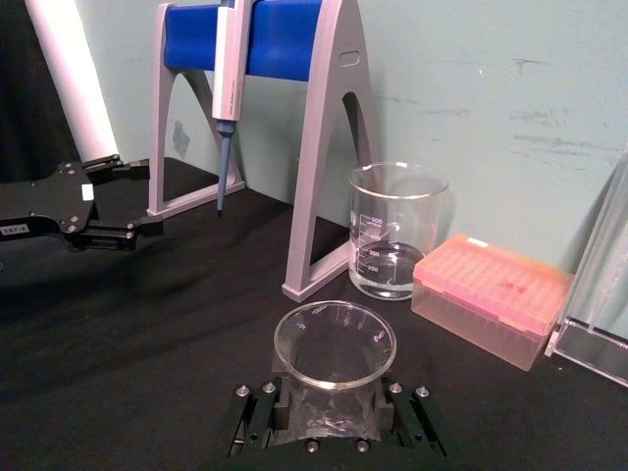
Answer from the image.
Looking at this photo, is the spot at x=139, y=191 or the spot at x=170, y=335 farther from where the picture was taken?
the spot at x=139, y=191
what is distance of the spot at x=289, y=326 to the camera
Measure in cm.
15.9 centimeters
As seen in the photo, which lies farther from the camera: the flask at pixel x=336, y=343 or the spot at x=535, y=454?
the spot at x=535, y=454
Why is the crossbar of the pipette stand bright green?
The crossbar isn't green; it is blue.
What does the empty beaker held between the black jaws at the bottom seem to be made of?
Clear glass
Which one is farther, camera-wise: the spot at x=408, y=436 or the spot at x=556, y=161?
the spot at x=556, y=161
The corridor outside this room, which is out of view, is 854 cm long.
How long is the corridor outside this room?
The corridor outside this room is 854 cm long.
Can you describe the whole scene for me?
A laboratory-style setup sits on a black-covered surface against a pale wall, with a pipette hanging from a stand, a beaker of clear liquid and a box with a pinkish-orange lid. A black gripper in the foreground holds an empty beaker, and another black gripper reaches in from the left.
